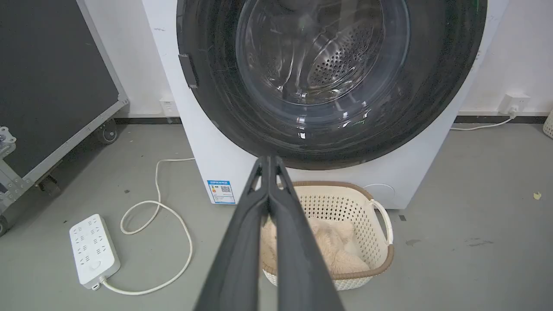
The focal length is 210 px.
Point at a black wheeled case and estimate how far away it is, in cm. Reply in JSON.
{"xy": [52, 86], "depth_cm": 74.9}
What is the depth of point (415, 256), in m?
0.558
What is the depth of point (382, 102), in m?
0.415
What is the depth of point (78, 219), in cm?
72.3
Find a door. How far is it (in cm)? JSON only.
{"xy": [216, 112], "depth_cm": 43.6}
